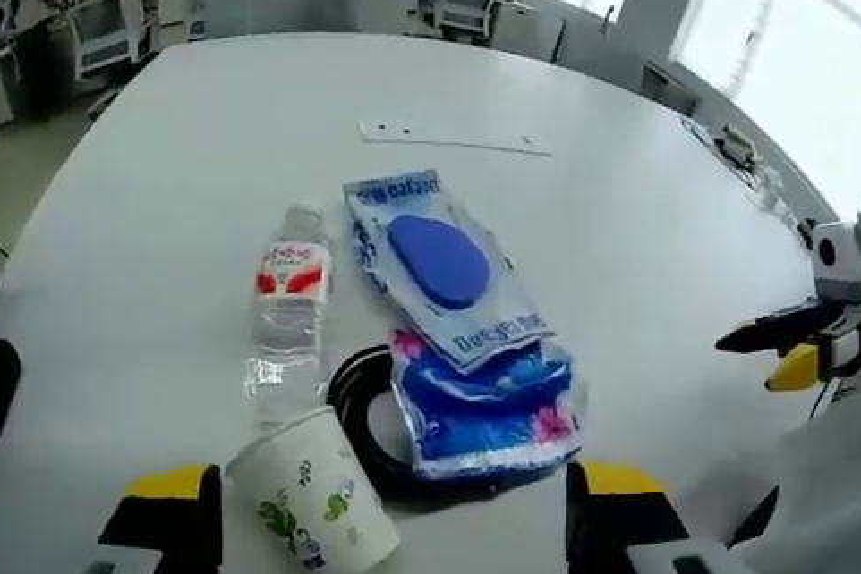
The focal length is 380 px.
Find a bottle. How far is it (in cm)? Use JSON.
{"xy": [285, 381], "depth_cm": 23.3}
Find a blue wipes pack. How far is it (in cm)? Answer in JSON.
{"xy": [428, 256], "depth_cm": 31.1}
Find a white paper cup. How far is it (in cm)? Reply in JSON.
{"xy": [301, 476], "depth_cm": 15.8}
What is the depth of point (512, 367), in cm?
25.3
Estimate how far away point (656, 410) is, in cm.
27.5
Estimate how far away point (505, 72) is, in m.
0.750
